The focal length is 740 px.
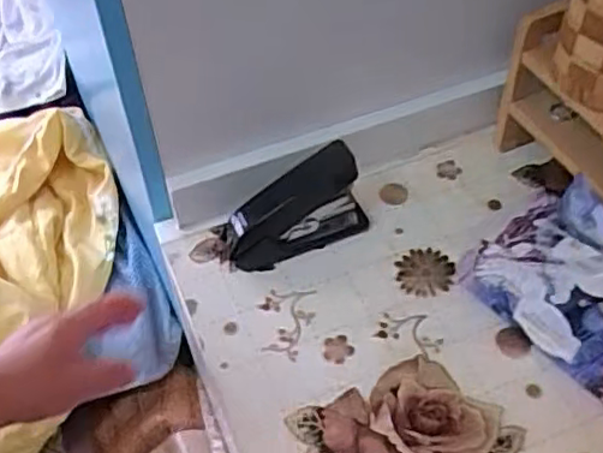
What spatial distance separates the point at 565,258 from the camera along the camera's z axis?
1.749ft

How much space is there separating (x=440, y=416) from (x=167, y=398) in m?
0.354

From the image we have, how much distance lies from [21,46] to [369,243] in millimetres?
607

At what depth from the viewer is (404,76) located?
2.916ft

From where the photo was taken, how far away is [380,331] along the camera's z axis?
589 millimetres

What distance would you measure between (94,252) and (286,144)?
314 mm

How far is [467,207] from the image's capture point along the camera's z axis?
66.0cm

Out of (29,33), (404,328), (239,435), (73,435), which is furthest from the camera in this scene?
(29,33)

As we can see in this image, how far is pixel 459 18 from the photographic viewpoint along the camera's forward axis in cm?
81.7

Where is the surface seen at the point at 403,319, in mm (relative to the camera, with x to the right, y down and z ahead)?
(81, 74, 595)

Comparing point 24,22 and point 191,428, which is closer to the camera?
point 191,428

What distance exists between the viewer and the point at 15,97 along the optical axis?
0.952 metres

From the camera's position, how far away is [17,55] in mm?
979

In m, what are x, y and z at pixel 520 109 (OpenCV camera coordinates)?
(0.201, -0.107, 0.677)

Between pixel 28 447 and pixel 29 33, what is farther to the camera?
pixel 29 33

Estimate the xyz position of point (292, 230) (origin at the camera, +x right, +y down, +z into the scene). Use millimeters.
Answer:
(-7, 3, 617)

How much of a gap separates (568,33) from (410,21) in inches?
10.28

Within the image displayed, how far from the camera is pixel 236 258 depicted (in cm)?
61.6

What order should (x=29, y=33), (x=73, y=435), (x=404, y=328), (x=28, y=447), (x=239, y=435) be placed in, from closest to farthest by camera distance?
1. (x=239, y=435)
2. (x=404, y=328)
3. (x=28, y=447)
4. (x=73, y=435)
5. (x=29, y=33)

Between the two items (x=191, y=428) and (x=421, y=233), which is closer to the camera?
(x=421, y=233)

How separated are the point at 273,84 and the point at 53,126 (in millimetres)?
262

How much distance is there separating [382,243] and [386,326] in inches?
3.39

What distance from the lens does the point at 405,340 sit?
1.916 ft
